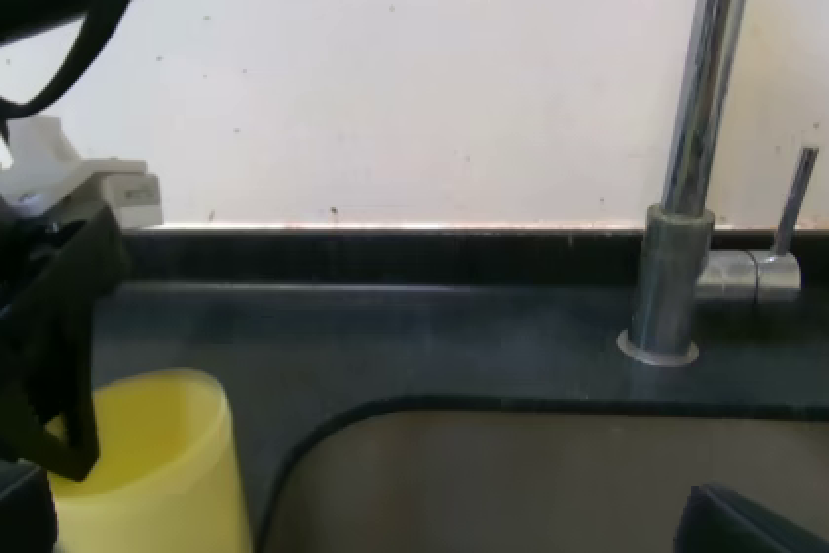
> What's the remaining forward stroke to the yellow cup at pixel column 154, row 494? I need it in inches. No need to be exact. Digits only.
3
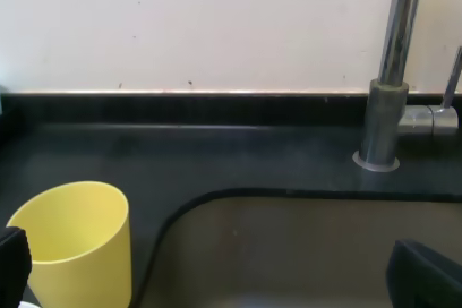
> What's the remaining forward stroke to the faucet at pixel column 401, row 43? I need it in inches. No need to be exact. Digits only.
11
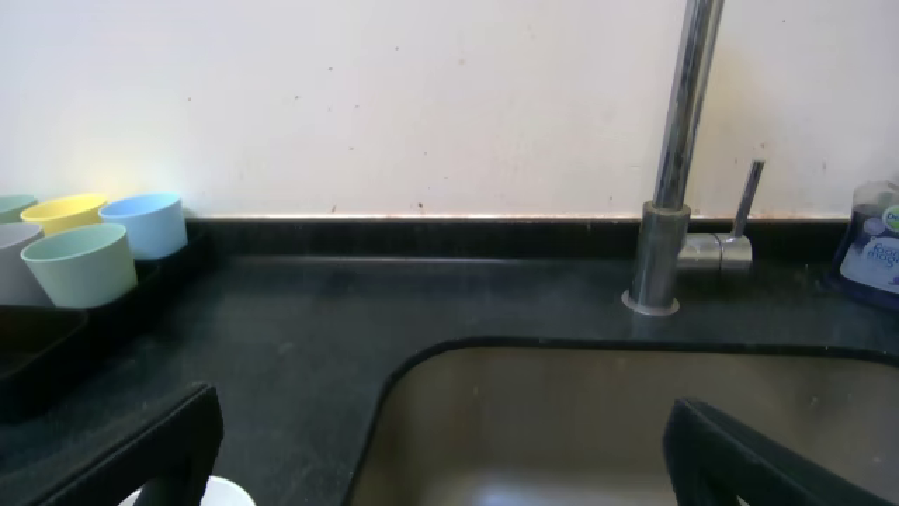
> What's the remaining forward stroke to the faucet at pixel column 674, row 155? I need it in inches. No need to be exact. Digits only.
11
